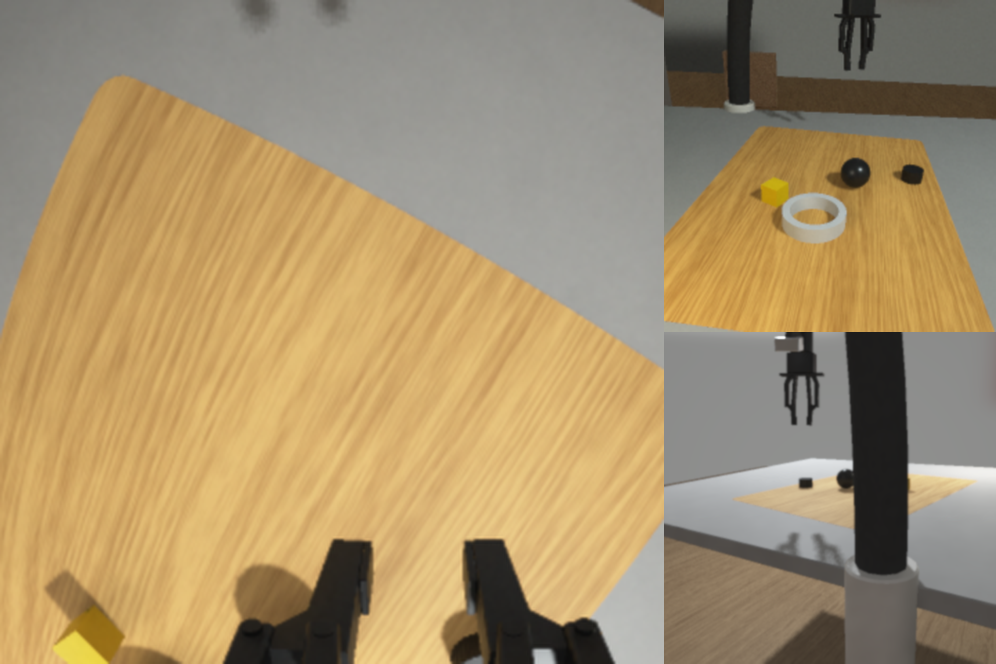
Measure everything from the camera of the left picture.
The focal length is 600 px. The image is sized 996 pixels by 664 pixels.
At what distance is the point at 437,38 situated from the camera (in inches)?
11.53

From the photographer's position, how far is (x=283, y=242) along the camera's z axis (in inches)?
12.58

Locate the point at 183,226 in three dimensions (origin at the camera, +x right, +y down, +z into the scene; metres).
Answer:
(-0.083, -0.060, 0.324)

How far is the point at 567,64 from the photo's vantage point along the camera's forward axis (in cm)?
28.7

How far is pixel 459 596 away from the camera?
34.4 centimetres

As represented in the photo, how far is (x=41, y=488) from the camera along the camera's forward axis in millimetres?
362

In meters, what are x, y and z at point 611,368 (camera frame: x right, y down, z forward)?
(0.158, 0.018, 0.311)

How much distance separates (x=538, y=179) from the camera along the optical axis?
0.30 meters

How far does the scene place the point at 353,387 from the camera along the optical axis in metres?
0.33

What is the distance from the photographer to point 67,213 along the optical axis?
1.080 feet

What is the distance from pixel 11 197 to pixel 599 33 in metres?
0.36

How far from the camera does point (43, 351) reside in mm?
345

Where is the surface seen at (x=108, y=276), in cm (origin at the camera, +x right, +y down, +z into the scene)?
(-13.1, -3.4, 33.3)
